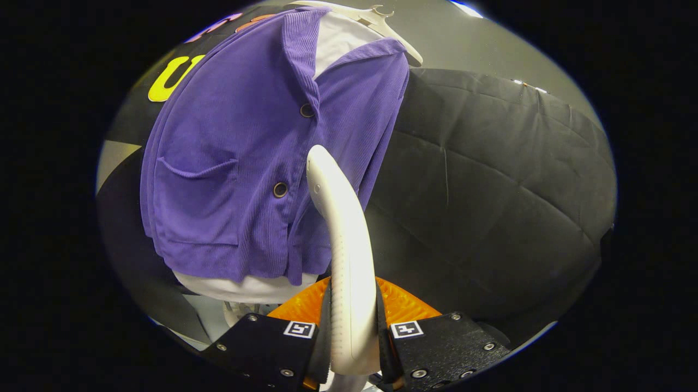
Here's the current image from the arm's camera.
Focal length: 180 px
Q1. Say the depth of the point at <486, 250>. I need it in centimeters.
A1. The camera is 41.6 cm from the point at <486, 250>.

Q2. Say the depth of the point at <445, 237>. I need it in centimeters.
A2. The camera is 52.7 cm from the point at <445, 237>.

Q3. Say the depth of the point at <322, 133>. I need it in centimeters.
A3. The camera is 19.5 cm from the point at <322, 133>.

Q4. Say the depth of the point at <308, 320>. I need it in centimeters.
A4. The camera is 7.4 cm from the point at <308, 320>.

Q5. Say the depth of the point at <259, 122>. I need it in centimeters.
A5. The camera is 15.8 cm from the point at <259, 122>.

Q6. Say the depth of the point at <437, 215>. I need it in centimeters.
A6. The camera is 56.6 cm from the point at <437, 215>.

